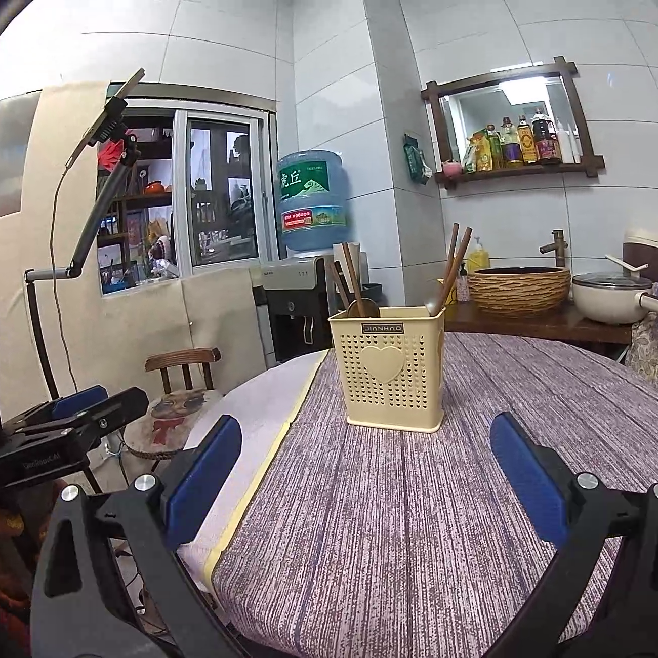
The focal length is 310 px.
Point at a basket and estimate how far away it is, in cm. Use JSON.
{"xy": [390, 357], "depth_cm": 37.1}
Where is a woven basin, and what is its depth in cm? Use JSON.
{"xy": [503, 291], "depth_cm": 87.5}
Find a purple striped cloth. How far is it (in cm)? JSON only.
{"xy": [373, 542], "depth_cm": 21.7}
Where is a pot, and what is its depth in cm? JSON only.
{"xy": [610, 298], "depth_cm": 64.0}
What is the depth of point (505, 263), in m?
1.232
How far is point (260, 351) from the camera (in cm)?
121.8
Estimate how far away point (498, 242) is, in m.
1.228
